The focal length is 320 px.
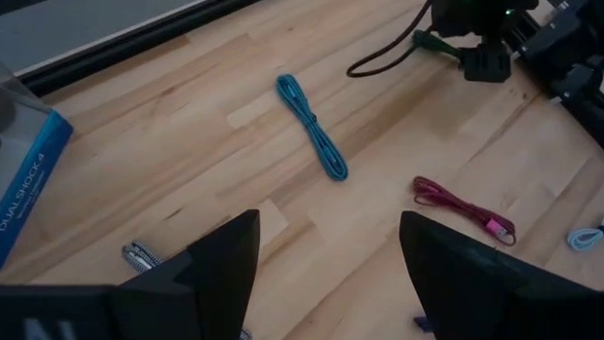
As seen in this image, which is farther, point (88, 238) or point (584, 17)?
point (584, 17)

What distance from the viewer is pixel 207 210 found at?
362 mm

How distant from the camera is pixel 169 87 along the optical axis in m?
0.396

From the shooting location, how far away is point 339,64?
0.472 meters

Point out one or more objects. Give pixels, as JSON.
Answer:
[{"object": "grey-white cable", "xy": [136, 256]}]

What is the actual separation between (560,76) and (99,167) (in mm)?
725

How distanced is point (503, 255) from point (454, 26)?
430 mm

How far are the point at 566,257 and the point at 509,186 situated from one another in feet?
0.441

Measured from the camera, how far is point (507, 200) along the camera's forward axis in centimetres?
47.3

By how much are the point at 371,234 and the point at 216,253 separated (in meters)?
0.354

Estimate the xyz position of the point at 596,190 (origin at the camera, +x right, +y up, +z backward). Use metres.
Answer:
(0.498, -0.035, -0.523)

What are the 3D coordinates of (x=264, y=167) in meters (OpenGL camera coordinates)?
(-0.047, 0.004, -0.395)

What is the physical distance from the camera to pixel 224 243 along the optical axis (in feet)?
0.256

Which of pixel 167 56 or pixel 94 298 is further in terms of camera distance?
pixel 167 56

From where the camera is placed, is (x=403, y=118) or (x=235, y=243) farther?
(x=403, y=118)

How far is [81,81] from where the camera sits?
1.221ft

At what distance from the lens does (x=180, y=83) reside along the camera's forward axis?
15.77 inches

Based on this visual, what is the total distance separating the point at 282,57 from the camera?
0.451 metres
